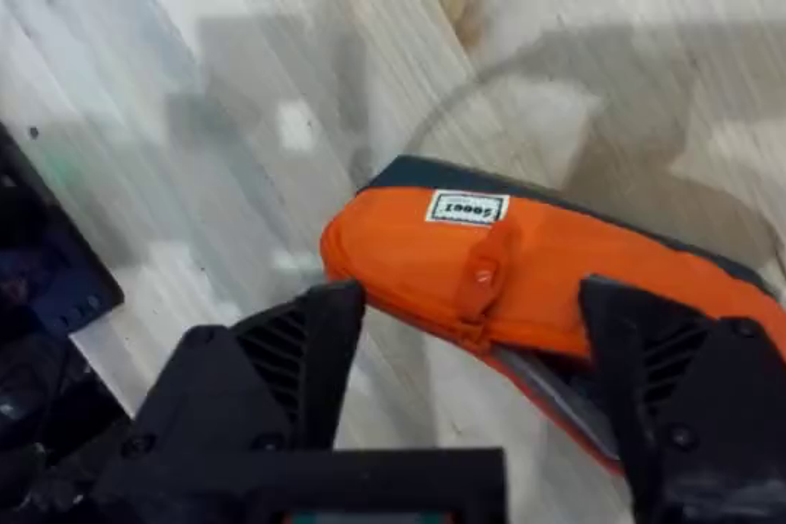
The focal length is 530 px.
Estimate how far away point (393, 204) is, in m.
0.255
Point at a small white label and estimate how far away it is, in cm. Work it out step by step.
Location: (469, 208)
Edges: (429, 204), (506, 211)
Apparent size = sqrt((506 - 429)^2 + (211 - 204)^2) = 77 px
Real size: about 3.7 cm
Depth = focal length * real size / apparent size = 530 * 3.7 / 77 = 25.5 cm
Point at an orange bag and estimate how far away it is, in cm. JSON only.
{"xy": [469, 249], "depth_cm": 22.4}
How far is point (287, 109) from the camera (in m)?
0.298
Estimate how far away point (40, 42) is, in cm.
31.8
